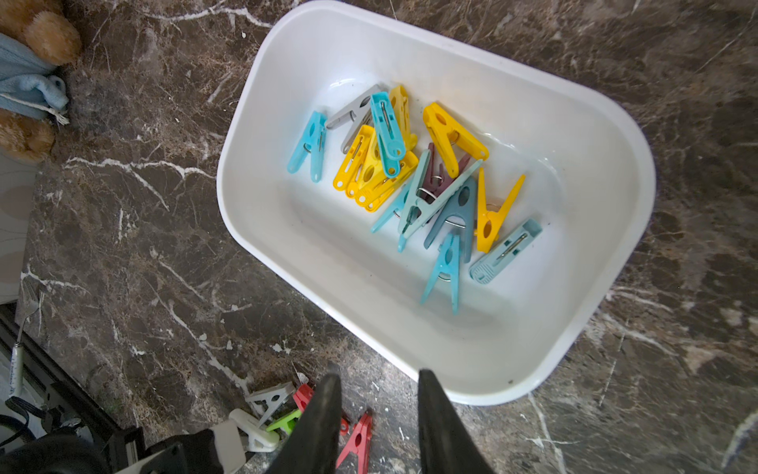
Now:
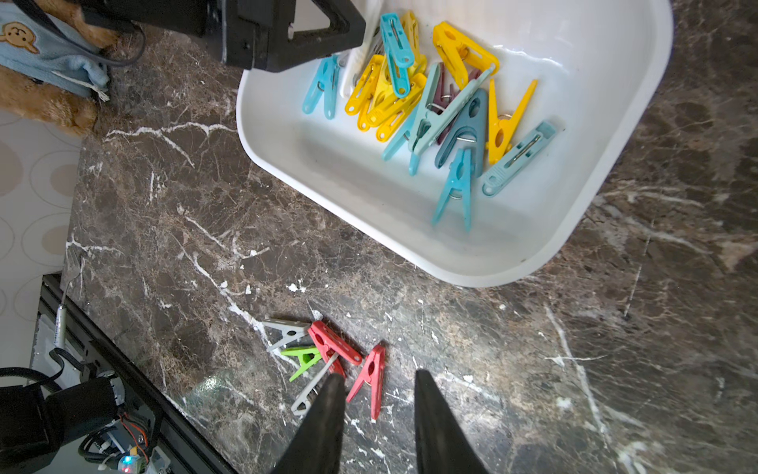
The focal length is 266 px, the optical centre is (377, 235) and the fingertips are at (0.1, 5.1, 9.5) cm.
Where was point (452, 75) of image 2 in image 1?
[442, 158]
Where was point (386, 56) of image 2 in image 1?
[376, 134]
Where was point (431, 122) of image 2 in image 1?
[421, 209]
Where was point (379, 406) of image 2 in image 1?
[366, 472]
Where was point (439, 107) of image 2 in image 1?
[428, 192]
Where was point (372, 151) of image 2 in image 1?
[360, 220]
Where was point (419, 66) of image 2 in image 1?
[410, 145]
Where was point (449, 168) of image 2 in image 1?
[438, 250]
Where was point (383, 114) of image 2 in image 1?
[373, 193]
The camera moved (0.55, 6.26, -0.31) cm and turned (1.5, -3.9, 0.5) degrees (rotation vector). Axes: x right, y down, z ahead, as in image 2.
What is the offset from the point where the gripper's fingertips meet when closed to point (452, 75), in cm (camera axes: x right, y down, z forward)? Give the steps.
In image 1: (442, 158)
Lens distortion: small
Corrected for the turn = (442, 158) rotated by (-1.5, 3.9, -0.5) degrees = (460, 163)
Parallax in y = 163 - 75 = 88 px
Pixels from centre = 163 - 235 = -72 px
Depth = (focal length * move down - pixels from centre * move ahead) / parallax = (266 * 6.26 - (-72) * (-0.31)) / 88 = (1665.16 - 22.32) / 88 = 1642.84 / 88 = 18.7 cm
Right of the camera ≈ 5.3 cm
Down from the camera ≈ -10.4 cm
Offset = (right, down, depth) - fingertips = (5.3, -10.4, 18.7) - (0.1, 5.1, 9.5) = (5.2, -15.5, 9.2) cm
Would closing now pinch that exact spot? no
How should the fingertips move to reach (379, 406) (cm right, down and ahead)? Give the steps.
In image 1: (366, 472)
Lens distortion: small
Corrected for the turn = (366, 472) rotated by (-1.5, 3.9, -0.5) degrees = (386, 485)
Parallax in y = 485 - 406 = 79 px
Pixels from centre = 485 - 235 = 250 px
Depth = (focal length * move down - pixels from centre * move ahead) / parallax = (266 * 6.26 - 250 * (-0.31)) / 79 = (1665.16 - (-77.5)) / 79 = 1742.66 / 79 = 22.1 cm
Right of the camera ≈ 0.2 cm
Down from the camera ≈ 13.2 cm
Offset = (right, down, depth) - fingertips = (0.2, 13.2, 22.1) - (0.1, 5.1, 9.5) = (0.1, 8.1, 12.6) cm
Would closing now pinch that exact spot? no
